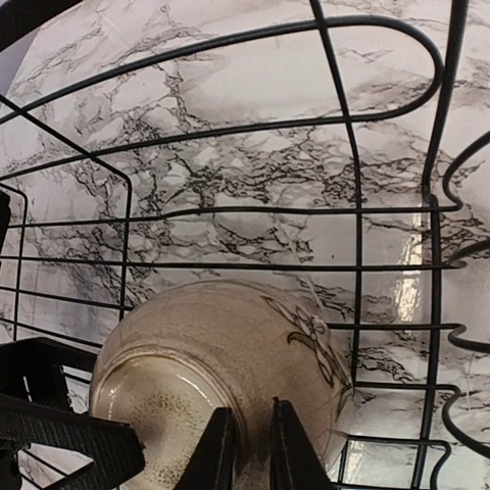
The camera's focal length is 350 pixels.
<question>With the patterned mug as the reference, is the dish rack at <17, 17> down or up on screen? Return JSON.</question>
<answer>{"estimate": "up"}</answer>
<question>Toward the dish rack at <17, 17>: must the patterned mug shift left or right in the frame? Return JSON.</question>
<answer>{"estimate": "left"}</answer>
